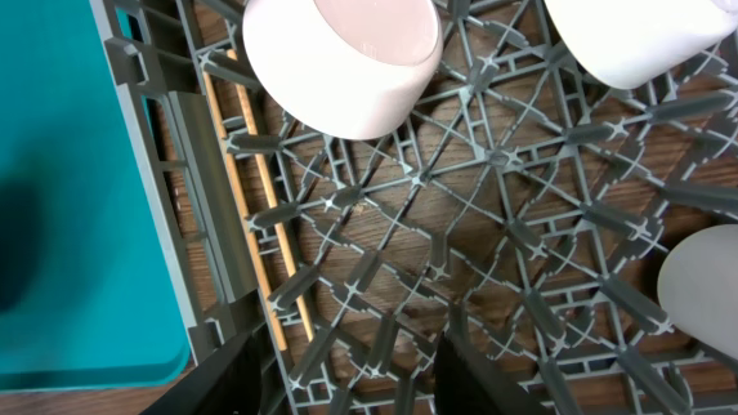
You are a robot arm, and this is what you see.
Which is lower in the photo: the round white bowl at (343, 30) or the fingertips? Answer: the fingertips
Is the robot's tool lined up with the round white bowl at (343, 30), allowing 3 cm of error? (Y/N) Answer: N
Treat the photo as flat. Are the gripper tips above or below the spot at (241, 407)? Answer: above
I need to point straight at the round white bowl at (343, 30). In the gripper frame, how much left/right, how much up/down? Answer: 0.3 cm left, 6.3 cm up
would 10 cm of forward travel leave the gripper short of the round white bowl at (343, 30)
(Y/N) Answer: Y
